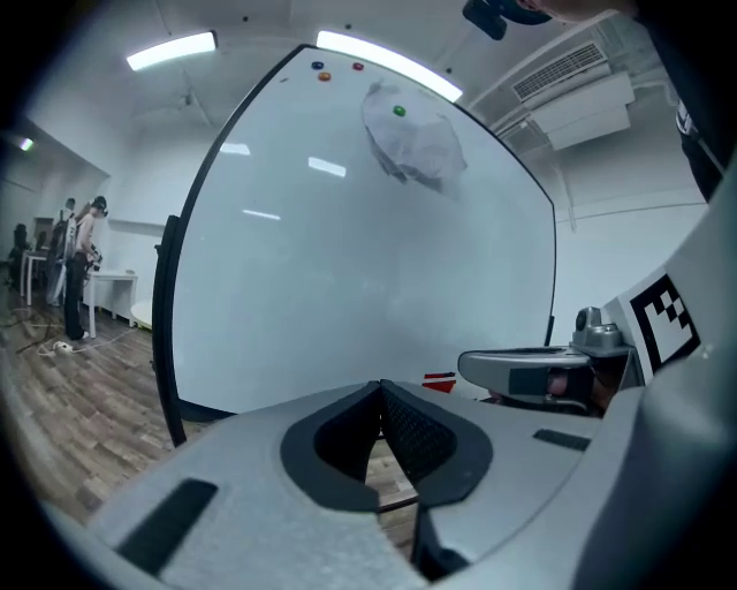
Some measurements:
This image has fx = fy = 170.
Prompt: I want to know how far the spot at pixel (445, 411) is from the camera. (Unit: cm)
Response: 6.4 centimetres

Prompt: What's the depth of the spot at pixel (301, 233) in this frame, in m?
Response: 0.252 metres

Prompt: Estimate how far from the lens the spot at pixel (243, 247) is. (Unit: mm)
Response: 223 millimetres

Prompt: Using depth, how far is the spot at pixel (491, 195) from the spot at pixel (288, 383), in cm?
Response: 65.2 centimetres

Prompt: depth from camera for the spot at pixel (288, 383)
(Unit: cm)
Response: 25.9 centimetres

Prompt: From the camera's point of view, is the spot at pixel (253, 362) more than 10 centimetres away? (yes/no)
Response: Yes

